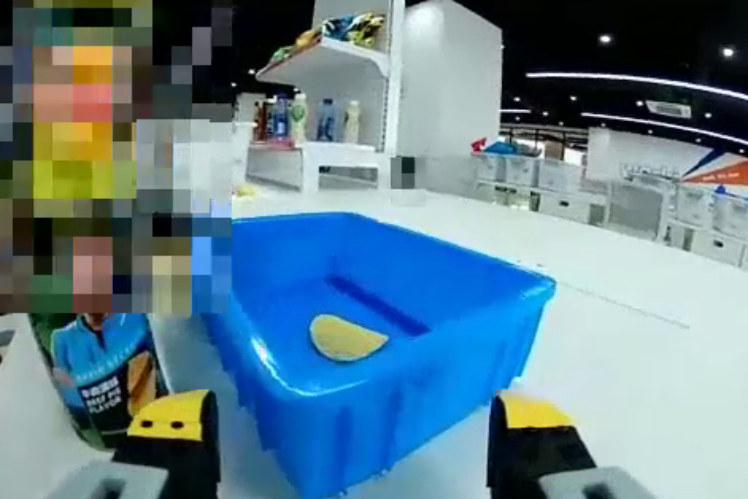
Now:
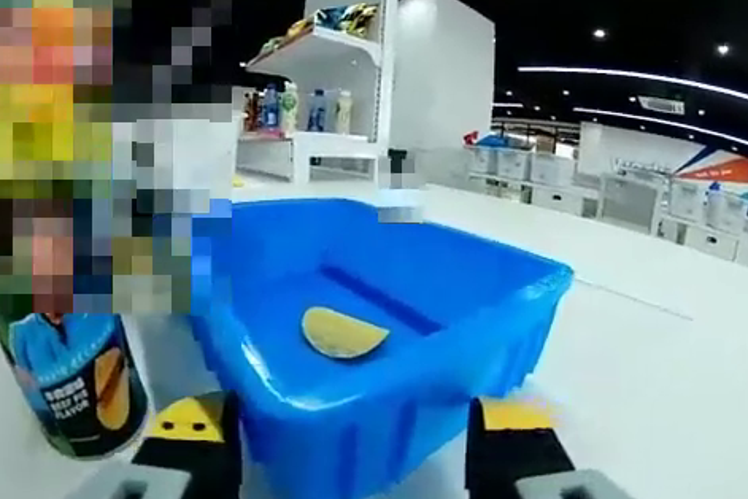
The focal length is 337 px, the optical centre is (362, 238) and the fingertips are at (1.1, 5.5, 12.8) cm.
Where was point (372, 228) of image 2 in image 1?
[373, 238]
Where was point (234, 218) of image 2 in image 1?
[243, 228]
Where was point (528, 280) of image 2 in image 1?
[513, 289]
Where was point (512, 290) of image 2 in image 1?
[497, 298]
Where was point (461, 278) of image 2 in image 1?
[447, 287]
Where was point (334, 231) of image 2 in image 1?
[338, 242]
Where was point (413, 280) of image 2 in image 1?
[406, 288]
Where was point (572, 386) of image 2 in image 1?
[564, 390]
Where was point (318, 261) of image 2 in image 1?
[325, 271]
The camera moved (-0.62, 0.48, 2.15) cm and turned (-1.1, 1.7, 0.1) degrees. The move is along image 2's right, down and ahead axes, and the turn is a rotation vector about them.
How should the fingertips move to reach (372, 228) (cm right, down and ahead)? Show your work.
Same point in image 1: (373, 238)
Lens distortion: small
With the camera's turn undone = (373, 238) rotated by (1.1, -1.7, -0.1) degrees = (363, 232)
Disparity in x = 363 − 372 = -9 px, too small to triangulate
Estimated depth ≈ 27.9 cm
Right of the camera = (x − centre x) × depth / focal length = (372 − 362) × 27.9 / 337 = 0.8 cm
Down from the camera = (y − centre y) × depth / focal length = (228 − 238) × 27.9 / 337 = -0.8 cm
Offset = (right, down, depth) − fingertips = (0.8, -0.8, 27.9) − (1.1, 5.5, 12.8) = (-0.3, -6.3, 15.1) cm
Between the fingers? no
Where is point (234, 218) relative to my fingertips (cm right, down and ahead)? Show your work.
Same point in image 1: (243, 228)
Lens distortion: small
With the camera's turn undone = (243, 228) rotated by (1.1, -1.7, -0.1) degrees = (232, 222)
Disparity in y = 222 − 218 = 4 px, too small to triangulate
Estimated depth ≈ 25.4 cm
Right of the camera ≈ -10.2 cm
Down from the camera ≈ -1.6 cm
Offset = (right, down, depth) − fingertips = (-10.2, -1.6, 25.4) − (1.1, 5.5, 12.8) = (-11.3, -7.1, 12.6) cm
Between the fingers? no
